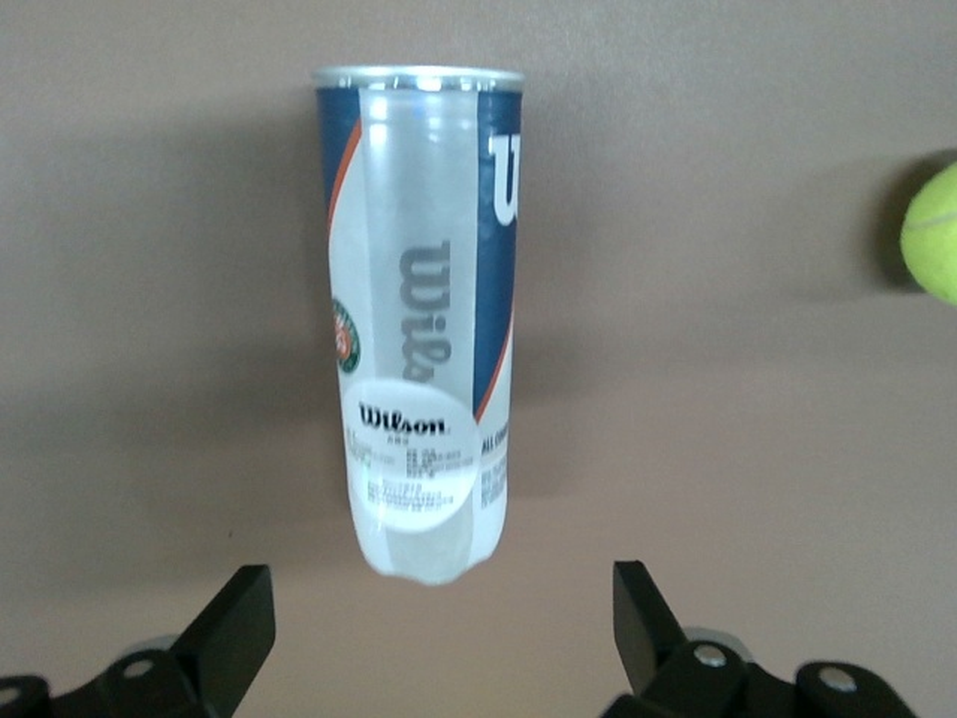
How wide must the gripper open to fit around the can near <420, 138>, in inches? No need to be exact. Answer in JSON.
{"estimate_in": 3}
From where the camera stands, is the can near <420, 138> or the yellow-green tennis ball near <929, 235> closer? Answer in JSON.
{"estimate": "can"}
